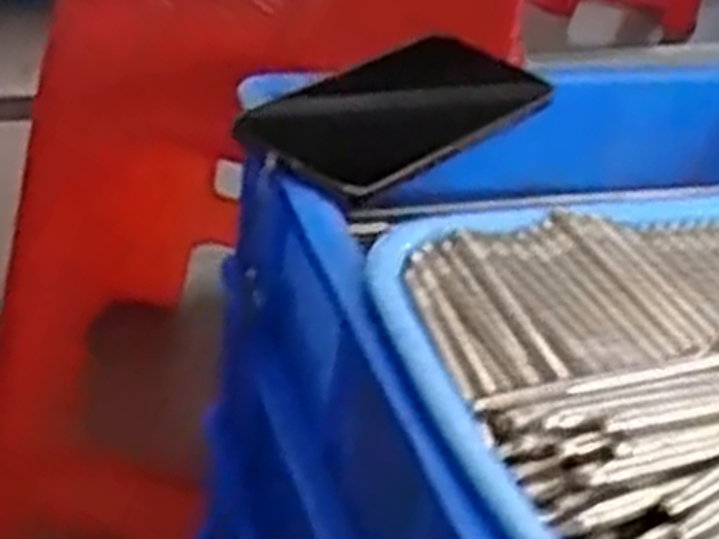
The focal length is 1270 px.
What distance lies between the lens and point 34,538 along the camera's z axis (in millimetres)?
949

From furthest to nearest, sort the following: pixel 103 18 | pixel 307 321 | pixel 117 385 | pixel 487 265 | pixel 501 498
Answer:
pixel 117 385 → pixel 103 18 → pixel 307 321 → pixel 487 265 → pixel 501 498

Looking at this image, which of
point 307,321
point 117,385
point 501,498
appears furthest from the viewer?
point 117,385

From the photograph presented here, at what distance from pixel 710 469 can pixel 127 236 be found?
482 mm

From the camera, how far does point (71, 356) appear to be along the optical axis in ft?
2.802

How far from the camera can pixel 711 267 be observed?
0.539m

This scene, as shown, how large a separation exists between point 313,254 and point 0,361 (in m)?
0.439

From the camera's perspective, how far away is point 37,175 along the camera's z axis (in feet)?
2.624

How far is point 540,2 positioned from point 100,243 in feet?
4.443

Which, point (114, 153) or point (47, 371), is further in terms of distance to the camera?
point (47, 371)

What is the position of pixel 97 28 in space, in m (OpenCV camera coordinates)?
(-0.157, -0.145, 0.747)

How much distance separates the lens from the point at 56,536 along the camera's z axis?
941mm

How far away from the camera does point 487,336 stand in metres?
0.458

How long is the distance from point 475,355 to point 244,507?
227mm

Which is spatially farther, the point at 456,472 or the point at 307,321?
the point at 307,321

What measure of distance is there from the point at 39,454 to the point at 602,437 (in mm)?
592

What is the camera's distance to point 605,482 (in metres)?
0.393

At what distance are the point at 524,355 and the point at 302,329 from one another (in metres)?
0.129

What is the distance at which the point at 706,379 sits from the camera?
1.455ft

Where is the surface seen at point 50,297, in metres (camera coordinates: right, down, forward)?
(-0.207, 0.019, 0.838)

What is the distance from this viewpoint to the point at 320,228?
50.7 cm

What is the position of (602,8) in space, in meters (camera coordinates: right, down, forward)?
(0.375, -0.404, 1.989)
